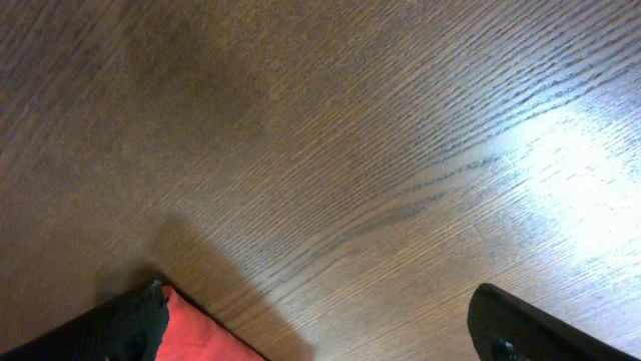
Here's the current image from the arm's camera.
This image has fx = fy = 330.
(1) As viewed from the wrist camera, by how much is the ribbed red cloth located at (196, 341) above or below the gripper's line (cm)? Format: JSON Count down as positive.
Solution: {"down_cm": 12.9}
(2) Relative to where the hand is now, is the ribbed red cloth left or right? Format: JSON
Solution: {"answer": "left"}
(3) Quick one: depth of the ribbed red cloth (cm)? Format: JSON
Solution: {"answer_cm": 22.9}
